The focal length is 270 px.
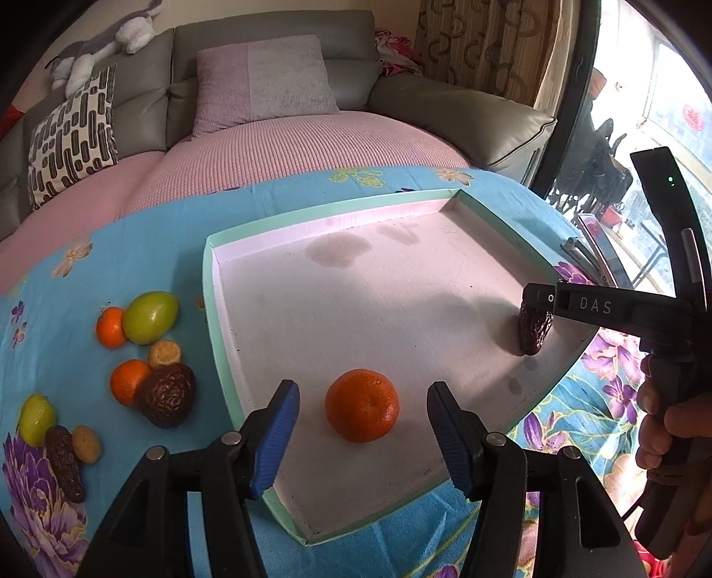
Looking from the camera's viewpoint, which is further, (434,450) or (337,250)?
(337,250)

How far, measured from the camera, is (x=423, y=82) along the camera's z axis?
63.3 centimetres

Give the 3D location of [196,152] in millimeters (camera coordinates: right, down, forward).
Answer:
(-333, -328, 409)

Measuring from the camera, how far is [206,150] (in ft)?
1.336

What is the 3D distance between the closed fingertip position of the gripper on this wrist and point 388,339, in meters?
0.061

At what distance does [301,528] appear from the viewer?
106 mm

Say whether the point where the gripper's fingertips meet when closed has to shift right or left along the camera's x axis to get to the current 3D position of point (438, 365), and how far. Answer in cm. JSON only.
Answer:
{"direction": "right", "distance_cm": 5.3}

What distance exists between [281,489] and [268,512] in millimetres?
16

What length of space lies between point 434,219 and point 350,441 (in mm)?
252

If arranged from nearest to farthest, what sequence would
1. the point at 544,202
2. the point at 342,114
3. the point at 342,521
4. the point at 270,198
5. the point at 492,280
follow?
the point at 342,521 → the point at 492,280 → the point at 270,198 → the point at 544,202 → the point at 342,114

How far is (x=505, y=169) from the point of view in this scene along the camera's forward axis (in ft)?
1.707

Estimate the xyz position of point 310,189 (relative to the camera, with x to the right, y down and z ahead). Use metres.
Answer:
(-0.062, -0.153, 0.309)

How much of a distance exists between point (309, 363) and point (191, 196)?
30.3 cm

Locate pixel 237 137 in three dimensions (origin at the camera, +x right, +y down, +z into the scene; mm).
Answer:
(-261, -373, 446)

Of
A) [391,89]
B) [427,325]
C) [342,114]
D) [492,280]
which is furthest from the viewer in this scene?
[391,89]

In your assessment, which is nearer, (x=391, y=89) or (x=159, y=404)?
(x=159, y=404)

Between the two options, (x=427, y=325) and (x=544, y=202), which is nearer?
(x=427, y=325)

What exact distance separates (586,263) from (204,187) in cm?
57.5

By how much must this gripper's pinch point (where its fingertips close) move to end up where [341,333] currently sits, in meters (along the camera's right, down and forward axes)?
(-0.013, -0.021, 0.054)

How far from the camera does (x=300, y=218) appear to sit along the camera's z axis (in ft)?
0.755

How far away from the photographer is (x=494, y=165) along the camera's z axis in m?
0.488

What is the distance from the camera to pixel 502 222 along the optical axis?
0.851 ft

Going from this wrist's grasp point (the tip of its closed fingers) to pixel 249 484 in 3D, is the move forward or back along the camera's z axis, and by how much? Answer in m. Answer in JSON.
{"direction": "back", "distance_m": 0.072}

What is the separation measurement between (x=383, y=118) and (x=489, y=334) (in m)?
0.696

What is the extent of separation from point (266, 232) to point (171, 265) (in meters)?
0.103

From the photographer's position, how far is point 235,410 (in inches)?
4.76

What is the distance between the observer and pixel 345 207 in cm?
24.5
